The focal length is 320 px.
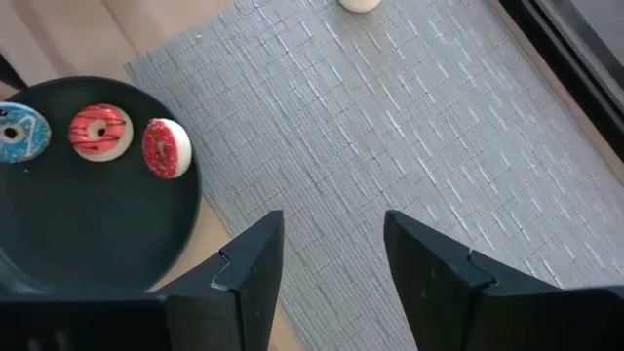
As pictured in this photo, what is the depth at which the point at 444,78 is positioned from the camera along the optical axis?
1.069 ft

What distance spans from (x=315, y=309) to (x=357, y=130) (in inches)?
6.79

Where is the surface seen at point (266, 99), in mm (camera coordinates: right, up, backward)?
(-43, 73, -307)

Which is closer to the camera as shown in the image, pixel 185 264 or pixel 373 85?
pixel 185 264

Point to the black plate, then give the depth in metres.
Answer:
(89, 224), 0.271 metres

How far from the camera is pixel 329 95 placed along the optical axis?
1.026 feet

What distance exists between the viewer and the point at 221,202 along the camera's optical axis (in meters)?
0.291

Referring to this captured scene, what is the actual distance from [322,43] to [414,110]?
0.115 metres

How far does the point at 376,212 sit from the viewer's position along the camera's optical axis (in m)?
0.304

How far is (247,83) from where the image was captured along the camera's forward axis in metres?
0.307

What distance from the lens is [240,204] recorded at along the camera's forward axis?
0.293 m

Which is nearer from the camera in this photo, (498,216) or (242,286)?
(242,286)

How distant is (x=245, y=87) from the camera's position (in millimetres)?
306

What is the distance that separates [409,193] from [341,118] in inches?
3.88

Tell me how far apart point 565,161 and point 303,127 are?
10.81 inches

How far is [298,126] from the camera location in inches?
12.06

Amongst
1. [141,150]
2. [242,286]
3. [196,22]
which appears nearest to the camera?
[242,286]

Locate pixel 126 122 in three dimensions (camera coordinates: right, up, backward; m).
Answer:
(-0.160, 0.047, -0.274)
